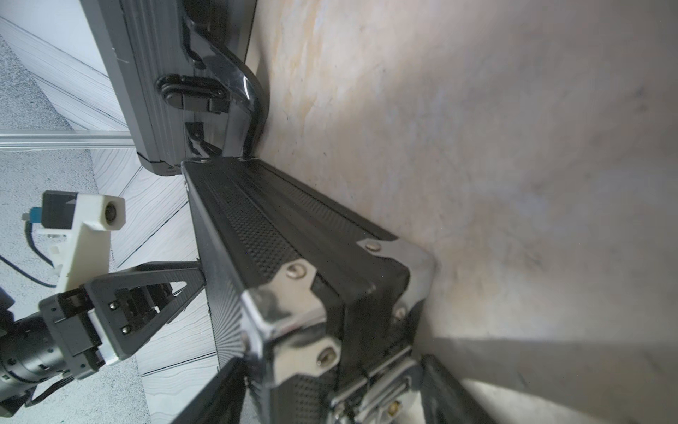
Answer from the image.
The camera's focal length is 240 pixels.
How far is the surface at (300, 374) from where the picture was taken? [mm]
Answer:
Approximately 61 millimeters.
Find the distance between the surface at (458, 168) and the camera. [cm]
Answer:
The surface at (458, 168) sits about 6.9 centimeters away.
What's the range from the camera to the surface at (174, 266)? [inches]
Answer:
Somewhere near 8.7 inches.
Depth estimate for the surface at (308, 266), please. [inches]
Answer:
2.9 inches.
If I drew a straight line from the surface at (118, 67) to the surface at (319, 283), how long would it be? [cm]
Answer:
Approximately 21.4 centimeters.
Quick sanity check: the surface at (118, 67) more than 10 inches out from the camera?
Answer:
no
